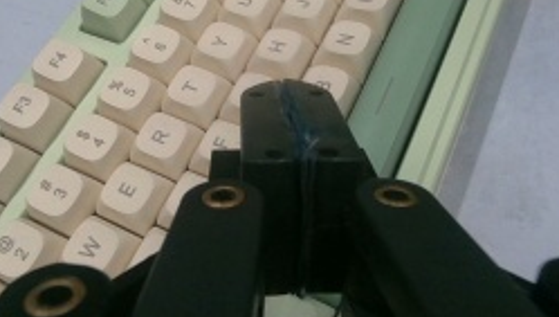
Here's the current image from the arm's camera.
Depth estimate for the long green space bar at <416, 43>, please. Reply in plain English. Roughly 5.9 inches.
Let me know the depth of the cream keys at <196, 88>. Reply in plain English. Approximately 5.9 inches.
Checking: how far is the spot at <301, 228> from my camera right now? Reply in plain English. It's roughly 3.4 inches from the lens.
